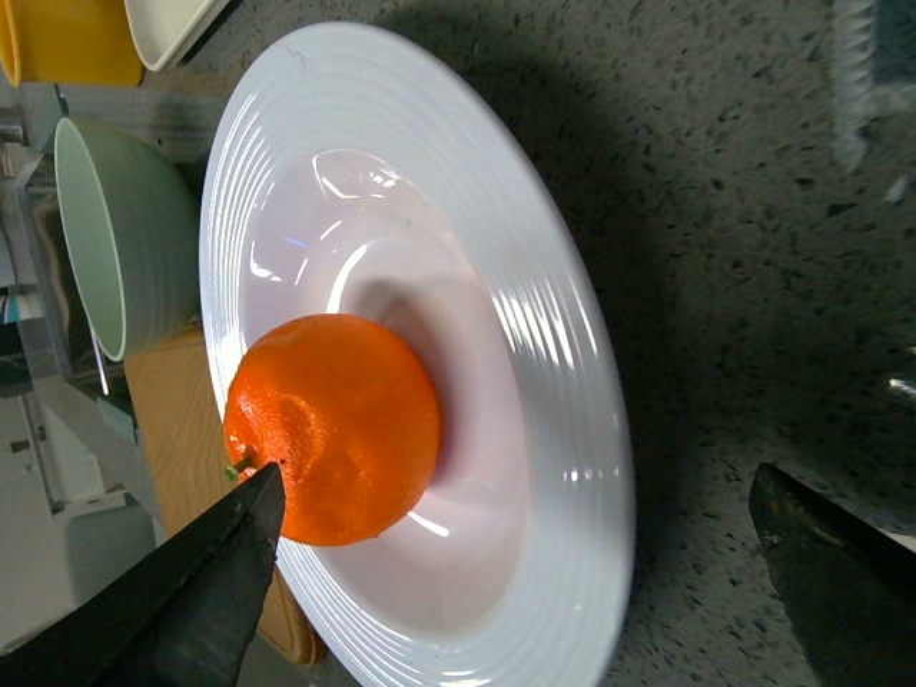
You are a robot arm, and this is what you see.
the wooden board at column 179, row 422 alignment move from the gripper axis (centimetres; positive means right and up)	-21.7, -18.8
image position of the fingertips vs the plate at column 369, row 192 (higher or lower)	lower
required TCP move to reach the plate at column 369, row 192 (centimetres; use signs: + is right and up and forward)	-3.7, +2.2, +10.7
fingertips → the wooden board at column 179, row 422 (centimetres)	38.9
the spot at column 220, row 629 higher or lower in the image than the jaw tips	lower
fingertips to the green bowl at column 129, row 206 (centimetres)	25.9
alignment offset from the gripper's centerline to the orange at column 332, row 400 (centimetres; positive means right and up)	-4.3, -2.2
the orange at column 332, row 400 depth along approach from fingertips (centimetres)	5.5
